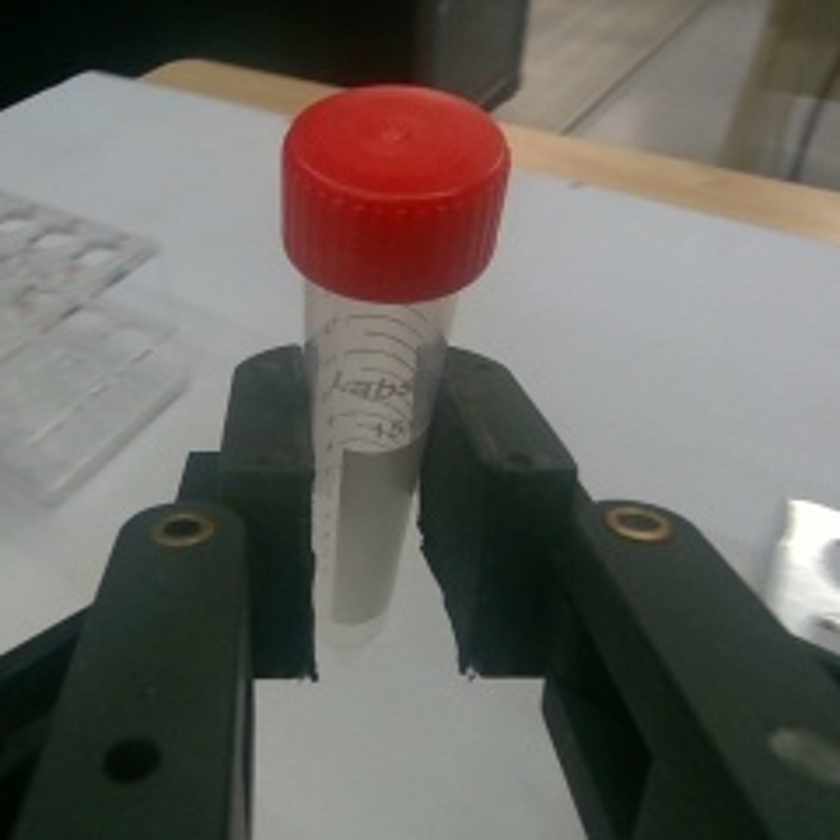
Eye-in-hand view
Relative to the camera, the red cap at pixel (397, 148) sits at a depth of 2.6 in.
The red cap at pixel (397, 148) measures 0.8 in across.
